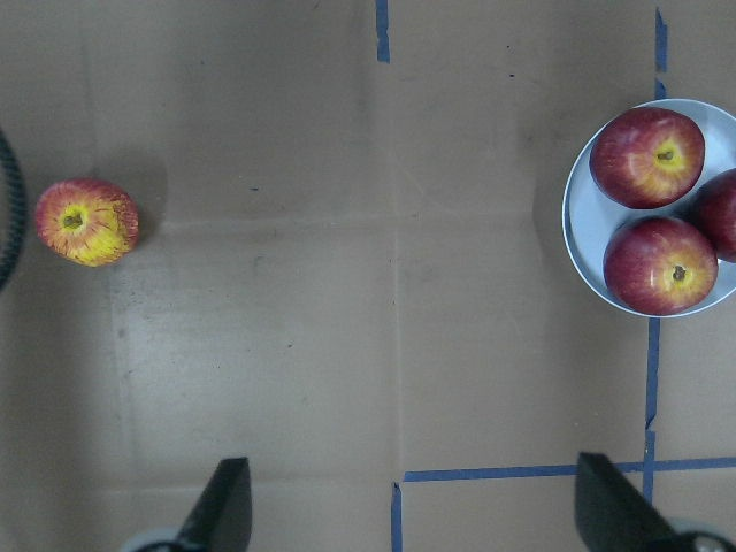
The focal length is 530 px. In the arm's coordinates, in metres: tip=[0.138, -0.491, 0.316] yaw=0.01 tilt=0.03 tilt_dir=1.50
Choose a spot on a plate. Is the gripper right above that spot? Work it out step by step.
Plate: at (591, 215)
Spot straight below the gripper: (384, 318)
Error right in the picture ≈ 0.180 m
Error up in the picture ≈ 0.087 m
Picture right, in the arm's axes = (cos(yaw), sin(yaw)) = (cos(0.01), sin(0.01)) = (1.000, 0.010)
Picture up, in the arm's axes = (-sin(yaw), cos(yaw)) = (-0.010, 1.000)
Move = error right * picture right + error up * picture up = 0.180 * (1.000, 0.010) + 0.087 * (-0.010, 1.000) = (0.179, 0.089) m
Goal = tip + move = (0.138, -0.491) + (0.179, 0.089) = (0.317, -0.402) m
Length of the move = sqrt(0.179^2 + 0.089^2) = 0.200 m
Lined up (within 0.02 m)? 0.200 >= 0.02, so no
